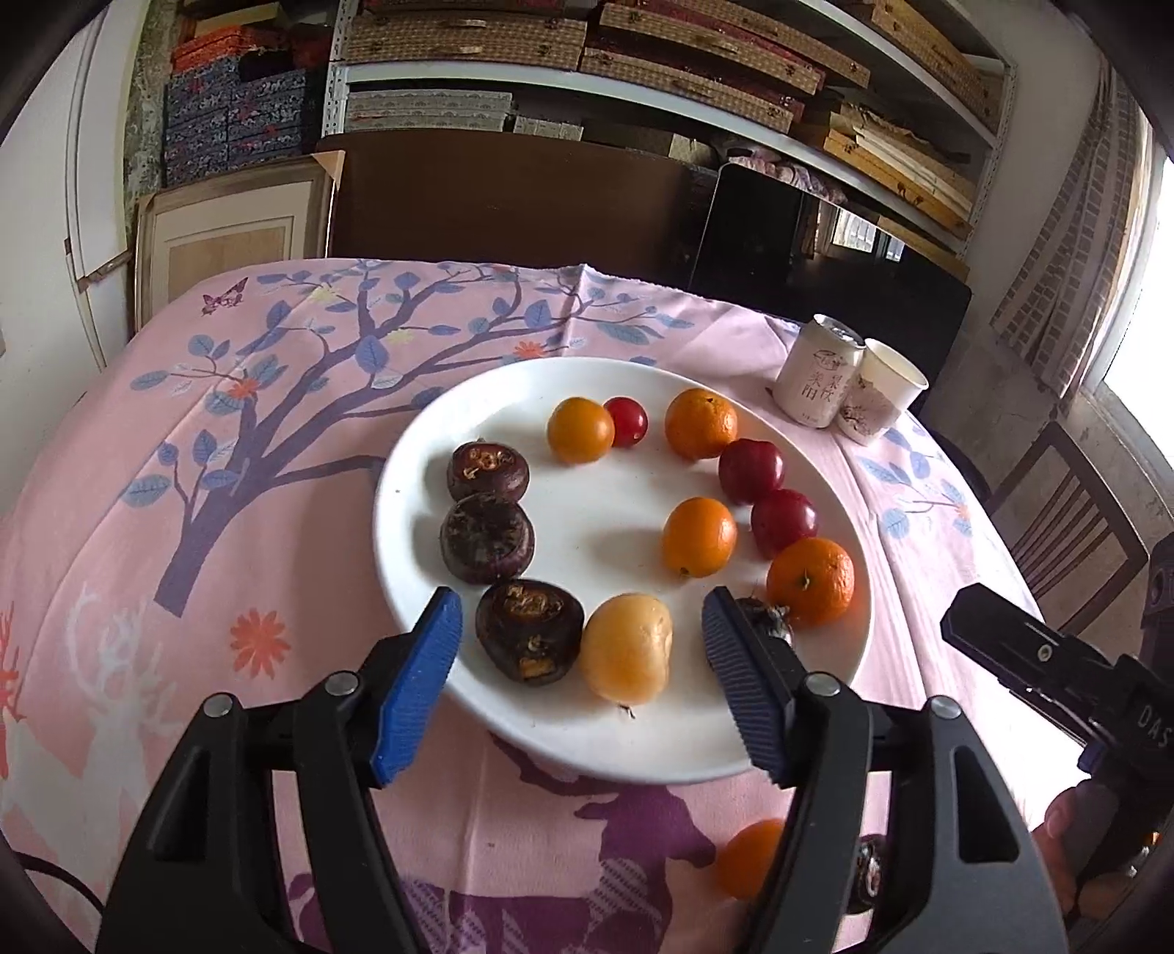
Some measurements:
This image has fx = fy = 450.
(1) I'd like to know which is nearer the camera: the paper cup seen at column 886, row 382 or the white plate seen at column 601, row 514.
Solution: white plate
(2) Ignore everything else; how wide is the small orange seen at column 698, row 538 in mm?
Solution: 35
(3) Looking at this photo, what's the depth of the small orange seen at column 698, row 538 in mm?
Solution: 202
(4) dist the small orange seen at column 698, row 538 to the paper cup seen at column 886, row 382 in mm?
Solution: 262
